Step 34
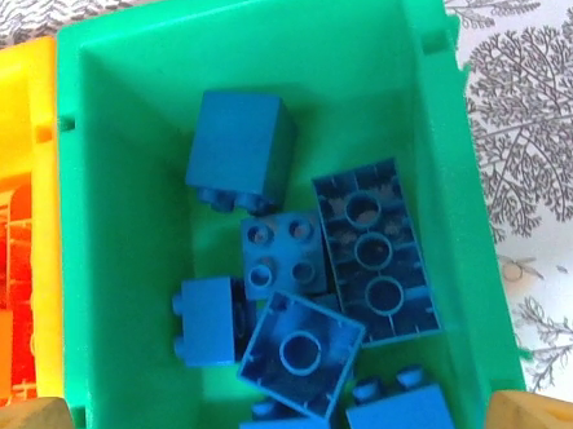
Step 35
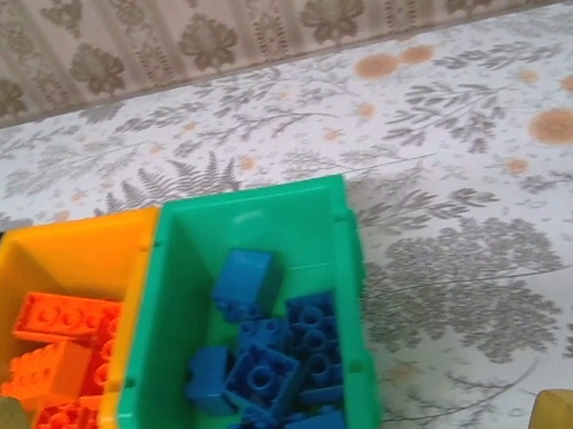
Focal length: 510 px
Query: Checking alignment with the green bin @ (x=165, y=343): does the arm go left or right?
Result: It's left for the green bin @ (x=165, y=343).
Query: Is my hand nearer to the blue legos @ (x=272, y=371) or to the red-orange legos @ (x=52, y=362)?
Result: the blue legos
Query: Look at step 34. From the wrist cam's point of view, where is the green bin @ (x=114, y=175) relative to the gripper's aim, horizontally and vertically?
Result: Roughly 5.3 centimeters to the left and 1.6 centimeters up.
